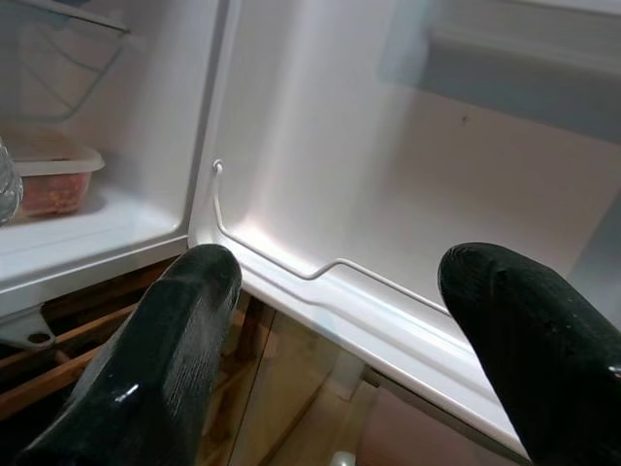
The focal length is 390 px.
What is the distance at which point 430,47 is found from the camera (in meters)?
0.300

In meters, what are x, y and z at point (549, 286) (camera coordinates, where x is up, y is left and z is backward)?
(-0.010, -0.043, -0.070)

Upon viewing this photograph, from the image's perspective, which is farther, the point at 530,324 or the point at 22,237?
the point at 22,237

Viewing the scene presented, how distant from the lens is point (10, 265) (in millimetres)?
324

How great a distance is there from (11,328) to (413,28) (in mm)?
397

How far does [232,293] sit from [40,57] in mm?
469

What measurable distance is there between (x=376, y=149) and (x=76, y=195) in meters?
0.310

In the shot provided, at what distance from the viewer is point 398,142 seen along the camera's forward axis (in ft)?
1.100

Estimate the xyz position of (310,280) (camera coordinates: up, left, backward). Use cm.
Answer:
(-4.6, 0.0, -36.1)

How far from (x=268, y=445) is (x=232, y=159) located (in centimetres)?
77.0

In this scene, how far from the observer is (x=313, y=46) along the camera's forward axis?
34.9cm

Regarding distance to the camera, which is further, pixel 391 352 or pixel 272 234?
pixel 272 234

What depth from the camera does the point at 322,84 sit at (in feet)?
1.160

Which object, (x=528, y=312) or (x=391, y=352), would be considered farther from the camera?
(x=391, y=352)

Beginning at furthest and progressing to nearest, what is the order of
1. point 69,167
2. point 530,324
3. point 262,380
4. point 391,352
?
point 262,380
point 69,167
point 391,352
point 530,324

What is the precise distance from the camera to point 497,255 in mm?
83

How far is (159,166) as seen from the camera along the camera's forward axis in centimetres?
45.7

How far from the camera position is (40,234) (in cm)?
37.3

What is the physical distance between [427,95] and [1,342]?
0.390 m

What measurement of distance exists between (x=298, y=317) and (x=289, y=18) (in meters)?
0.259

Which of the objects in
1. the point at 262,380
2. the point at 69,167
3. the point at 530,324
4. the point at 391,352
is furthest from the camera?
the point at 262,380

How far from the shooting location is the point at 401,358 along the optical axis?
0.961ft

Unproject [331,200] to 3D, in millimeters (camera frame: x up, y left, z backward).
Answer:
(27, -19, -373)
